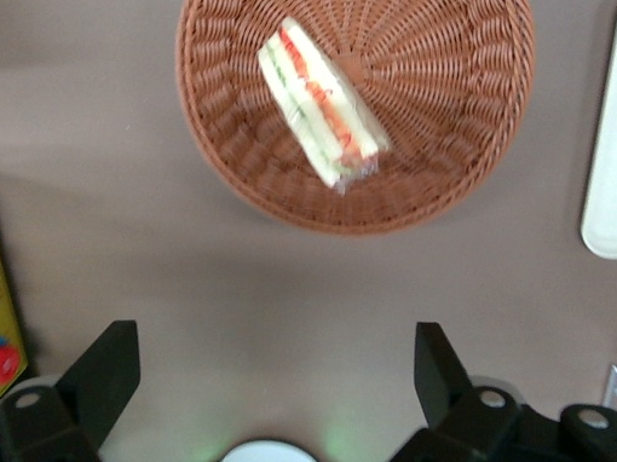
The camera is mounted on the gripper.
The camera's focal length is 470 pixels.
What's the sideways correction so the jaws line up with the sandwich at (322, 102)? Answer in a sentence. Measured sideways from the fingers, the position of the sandwich at (322, 102) is 19 mm right.
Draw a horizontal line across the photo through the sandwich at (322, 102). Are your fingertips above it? No.
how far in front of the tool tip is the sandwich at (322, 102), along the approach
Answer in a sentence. The forward offset of the sandwich at (322, 102) from the gripper's fingertips along the approach axis is 211 mm.
